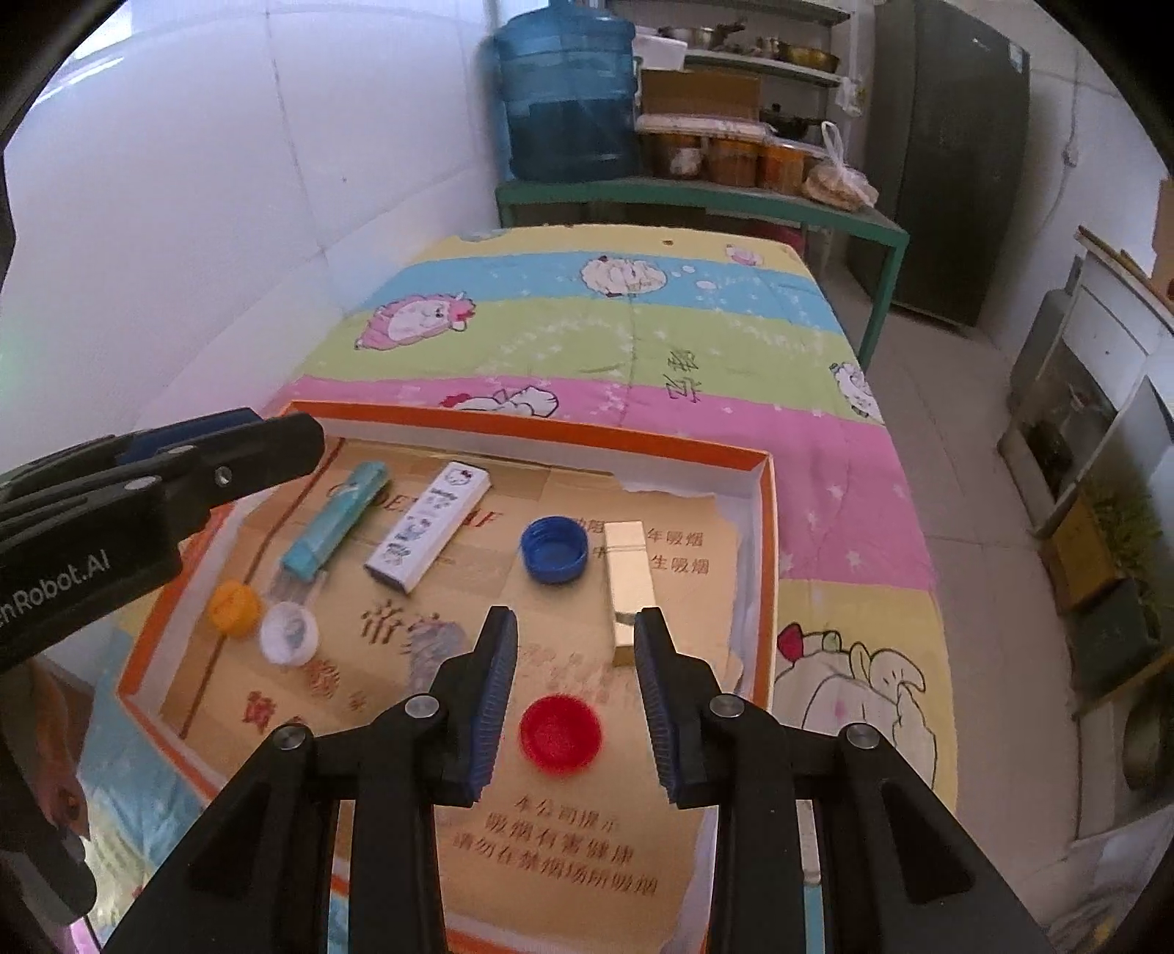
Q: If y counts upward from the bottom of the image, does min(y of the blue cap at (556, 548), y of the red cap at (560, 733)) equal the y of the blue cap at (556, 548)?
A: no
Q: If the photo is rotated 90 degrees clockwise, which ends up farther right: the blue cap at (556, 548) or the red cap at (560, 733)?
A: the blue cap
